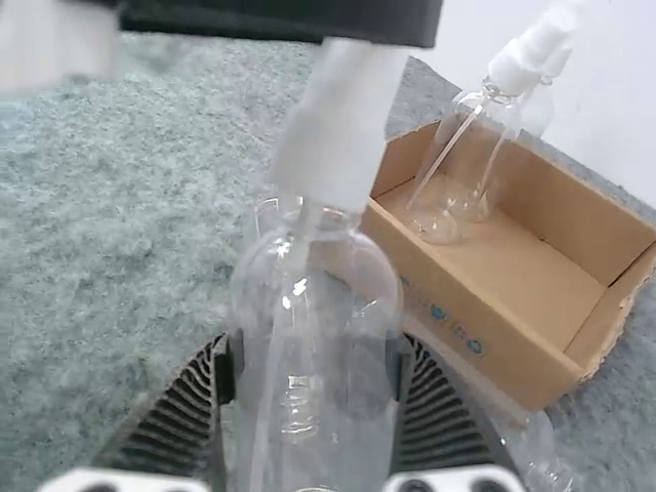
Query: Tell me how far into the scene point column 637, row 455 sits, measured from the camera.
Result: Roughly 9.1 inches.
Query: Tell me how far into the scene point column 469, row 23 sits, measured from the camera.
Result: Roughly 18.2 inches.
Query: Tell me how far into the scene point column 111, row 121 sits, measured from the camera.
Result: Roughly 12.2 inches.
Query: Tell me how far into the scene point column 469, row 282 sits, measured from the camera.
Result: Roughly 8.2 inches.
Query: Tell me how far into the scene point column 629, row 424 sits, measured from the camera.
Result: Roughly 9.6 inches.
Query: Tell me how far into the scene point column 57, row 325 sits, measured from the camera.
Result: Roughly 8.1 inches.
